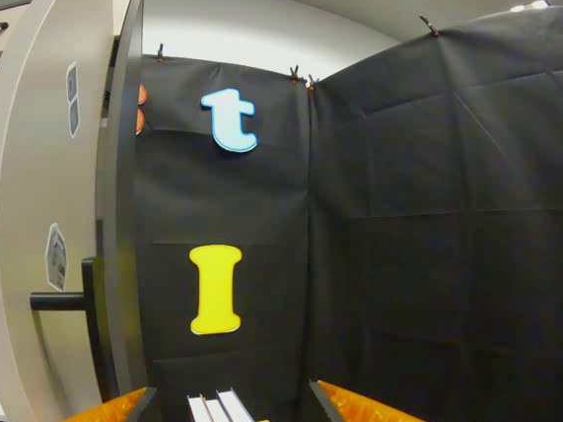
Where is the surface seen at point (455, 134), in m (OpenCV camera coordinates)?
(0.480, -0.246, 0.754)

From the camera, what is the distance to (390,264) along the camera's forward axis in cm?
90.5

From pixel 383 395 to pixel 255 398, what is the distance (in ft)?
1.667

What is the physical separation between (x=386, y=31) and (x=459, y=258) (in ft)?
7.782

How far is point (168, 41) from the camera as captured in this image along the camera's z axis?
1.060 meters

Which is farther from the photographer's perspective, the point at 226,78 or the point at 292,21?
the point at 292,21

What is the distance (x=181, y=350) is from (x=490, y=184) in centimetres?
106.9

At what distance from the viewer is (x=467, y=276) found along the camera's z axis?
69.8 centimetres

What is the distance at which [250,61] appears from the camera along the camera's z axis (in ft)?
4.042

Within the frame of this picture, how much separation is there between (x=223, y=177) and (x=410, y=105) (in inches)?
26.47

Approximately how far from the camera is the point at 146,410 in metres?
0.104

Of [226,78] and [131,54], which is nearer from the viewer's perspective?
[131,54]

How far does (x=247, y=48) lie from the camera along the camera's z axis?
48.96 inches

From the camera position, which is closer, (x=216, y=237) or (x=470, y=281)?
(x=470, y=281)

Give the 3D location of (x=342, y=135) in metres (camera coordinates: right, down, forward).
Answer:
(0.230, -0.314, 1.120)

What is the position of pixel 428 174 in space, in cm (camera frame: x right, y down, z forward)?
(41.8, -12.7, 82.5)

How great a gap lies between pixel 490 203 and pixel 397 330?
19.32 inches

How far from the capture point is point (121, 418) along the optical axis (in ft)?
0.295

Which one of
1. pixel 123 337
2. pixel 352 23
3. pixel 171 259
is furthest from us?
pixel 352 23

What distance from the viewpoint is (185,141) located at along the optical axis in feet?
3.247

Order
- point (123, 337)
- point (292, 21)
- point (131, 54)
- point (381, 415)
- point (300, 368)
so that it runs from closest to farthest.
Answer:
point (381, 415)
point (123, 337)
point (131, 54)
point (300, 368)
point (292, 21)

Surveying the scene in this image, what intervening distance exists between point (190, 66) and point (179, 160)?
0.444 metres

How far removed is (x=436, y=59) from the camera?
78.0 cm
